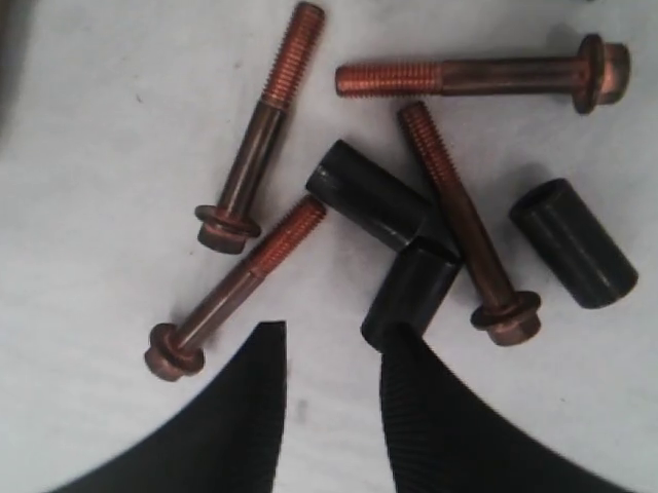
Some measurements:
- i need the depth for the sleeve located at [411, 293]
- Its depth is about 13.7 cm.
- Compared with the spot at pixel [115, 463], is the spot at pixel [406, 148] farther from the camera? Answer yes or no.
- Yes.
- Estimate the distance that separates the sleeve located at [411, 293] and the spot at pixel [483, 263].
- Close to 2.0 cm.
- how far away is the spot at pixel [303, 142] from the camera in this shot
- It's about 14.8 cm away.
- What's the distance between the spot at pixel [354, 201] and the spot at pixel [115, 463]?
- Approximately 8.5 cm.
- Please report the distance between the lens and the spot at pixel [483, 263].
- Maybe 13.4 cm.
- Distance between the spot at pixel [303, 142] and the spot at pixel [406, 148] please
- Around 3.0 cm.
- What's the camera's distance to the spot at pixel [380, 145]?
- Depth: 14.4 cm.
